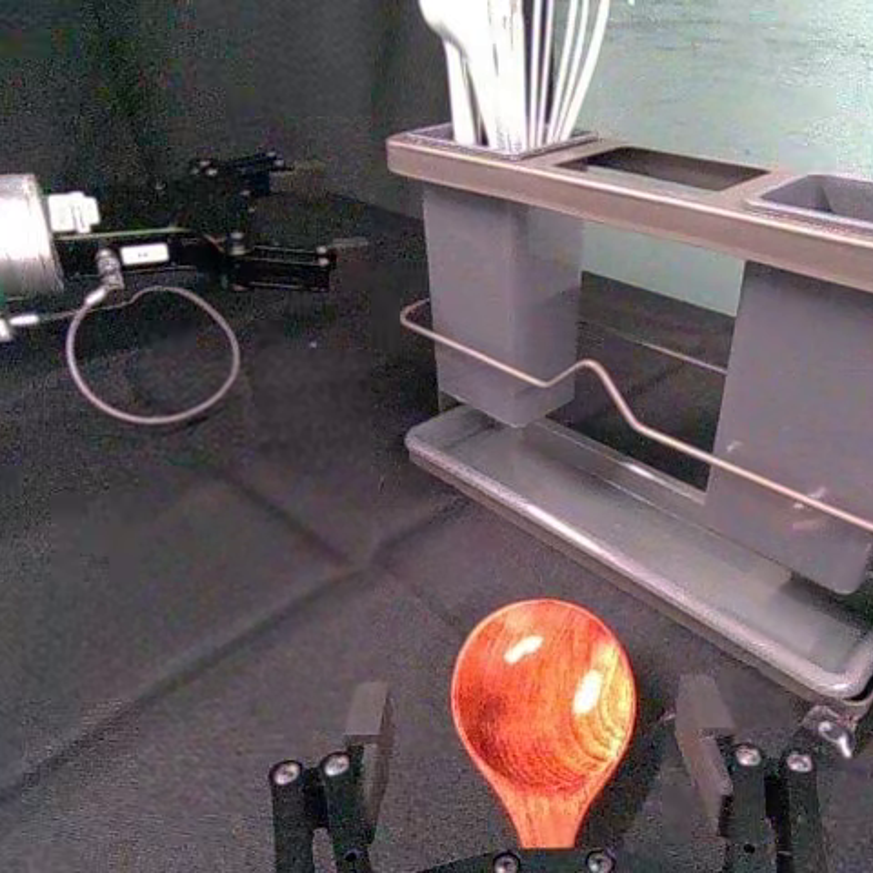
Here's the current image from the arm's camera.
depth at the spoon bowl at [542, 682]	9.6in
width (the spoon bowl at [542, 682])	2.3in
